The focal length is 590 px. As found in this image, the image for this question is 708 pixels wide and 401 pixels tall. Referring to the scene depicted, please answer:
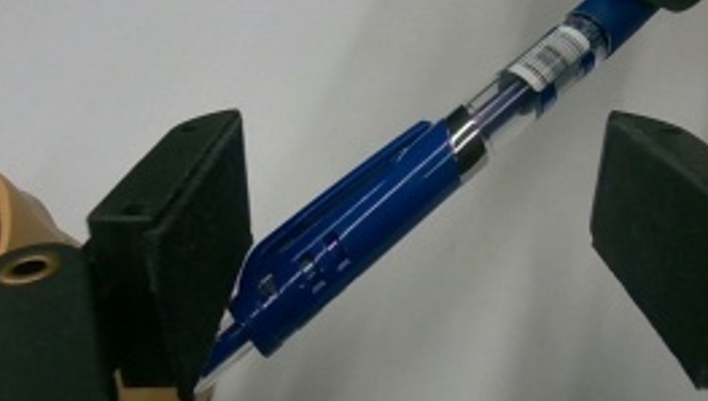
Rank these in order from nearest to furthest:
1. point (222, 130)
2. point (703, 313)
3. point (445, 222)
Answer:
1. point (703, 313)
2. point (222, 130)
3. point (445, 222)

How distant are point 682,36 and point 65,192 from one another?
0.785 ft

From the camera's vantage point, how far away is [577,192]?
0.17 metres

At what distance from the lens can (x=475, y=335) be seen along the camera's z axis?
0.15 meters

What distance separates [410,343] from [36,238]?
0.09 m

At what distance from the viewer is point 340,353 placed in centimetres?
16.2

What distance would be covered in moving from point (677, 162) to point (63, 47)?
326 mm

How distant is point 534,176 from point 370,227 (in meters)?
0.09

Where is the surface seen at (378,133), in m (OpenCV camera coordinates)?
(0.009, -0.024, 0.206)

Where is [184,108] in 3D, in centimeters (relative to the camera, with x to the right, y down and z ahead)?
(-7.2, -3.9, 25.3)

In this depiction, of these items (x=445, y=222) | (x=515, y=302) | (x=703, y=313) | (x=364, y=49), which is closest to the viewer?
(x=703, y=313)

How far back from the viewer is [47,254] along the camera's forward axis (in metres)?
0.07

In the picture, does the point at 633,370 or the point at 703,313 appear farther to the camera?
the point at 633,370

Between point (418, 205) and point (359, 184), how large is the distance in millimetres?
11

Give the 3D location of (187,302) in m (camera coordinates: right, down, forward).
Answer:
(-0.022, 0.013, 0.078)

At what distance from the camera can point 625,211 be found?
0.09 m

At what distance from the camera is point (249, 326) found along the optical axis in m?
0.09

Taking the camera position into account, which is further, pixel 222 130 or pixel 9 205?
pixel 9 205

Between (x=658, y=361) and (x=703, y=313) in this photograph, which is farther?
(x=658, y=361)

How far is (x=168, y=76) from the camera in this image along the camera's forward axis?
272 mm

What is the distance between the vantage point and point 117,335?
0.244ft

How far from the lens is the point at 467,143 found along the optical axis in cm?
10.1
